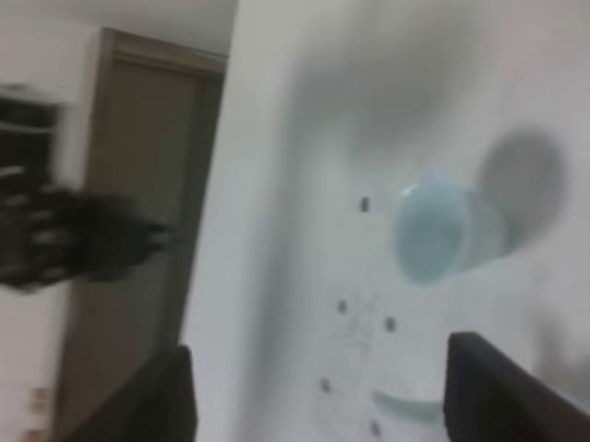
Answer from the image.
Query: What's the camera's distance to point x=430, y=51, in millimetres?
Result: The camera is 353 mm from point x=430, y=51.
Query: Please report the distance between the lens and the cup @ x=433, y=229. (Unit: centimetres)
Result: Approximately 29.0 cm.
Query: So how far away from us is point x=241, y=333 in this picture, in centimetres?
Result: The depth is 59.7 cm.
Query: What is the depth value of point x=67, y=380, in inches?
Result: Roughly 55.6 in.
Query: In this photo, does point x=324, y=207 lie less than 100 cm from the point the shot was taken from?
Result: yes
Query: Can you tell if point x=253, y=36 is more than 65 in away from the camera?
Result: no
